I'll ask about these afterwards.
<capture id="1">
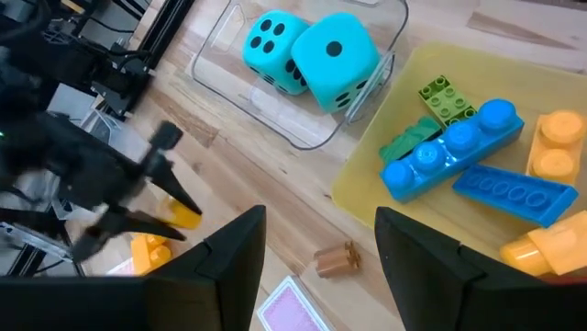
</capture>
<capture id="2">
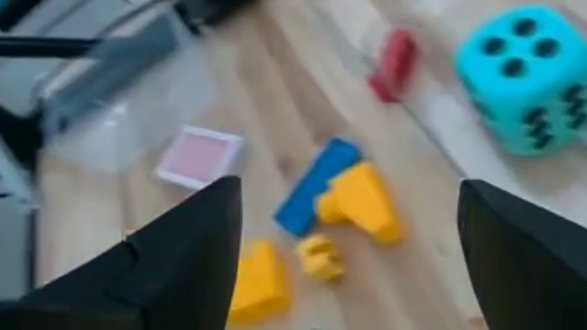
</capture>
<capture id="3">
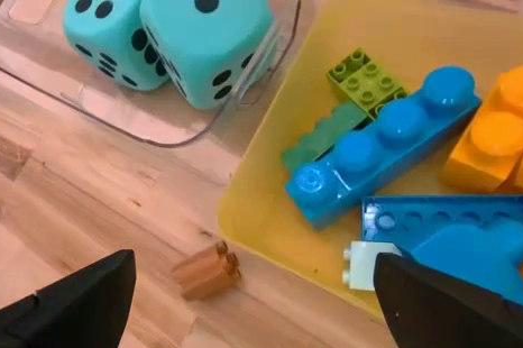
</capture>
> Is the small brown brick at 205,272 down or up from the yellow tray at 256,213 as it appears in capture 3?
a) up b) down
b) down
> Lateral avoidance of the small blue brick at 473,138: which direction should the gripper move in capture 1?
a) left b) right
a) left
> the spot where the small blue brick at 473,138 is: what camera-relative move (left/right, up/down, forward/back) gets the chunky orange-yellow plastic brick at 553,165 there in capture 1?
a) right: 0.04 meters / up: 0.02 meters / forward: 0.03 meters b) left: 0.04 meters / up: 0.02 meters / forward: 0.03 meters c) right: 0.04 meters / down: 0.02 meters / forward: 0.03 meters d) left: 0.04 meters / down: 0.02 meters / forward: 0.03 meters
b) left: 0.04 meters / up: 0.02 meters / forward: 0.03 meters
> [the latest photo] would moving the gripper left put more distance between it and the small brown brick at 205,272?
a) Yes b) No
b) No
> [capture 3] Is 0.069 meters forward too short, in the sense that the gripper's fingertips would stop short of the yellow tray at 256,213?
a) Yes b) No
a) Yes
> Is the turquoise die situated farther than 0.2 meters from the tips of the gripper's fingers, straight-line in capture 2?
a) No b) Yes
b) Yes
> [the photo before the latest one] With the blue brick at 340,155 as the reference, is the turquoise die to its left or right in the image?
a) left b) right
b) right
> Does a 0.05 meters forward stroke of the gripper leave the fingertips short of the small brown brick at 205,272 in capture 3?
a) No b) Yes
b) Yes
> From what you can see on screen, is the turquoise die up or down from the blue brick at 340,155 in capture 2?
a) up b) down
a) up
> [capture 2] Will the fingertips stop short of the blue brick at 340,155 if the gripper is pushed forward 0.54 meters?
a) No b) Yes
a) No
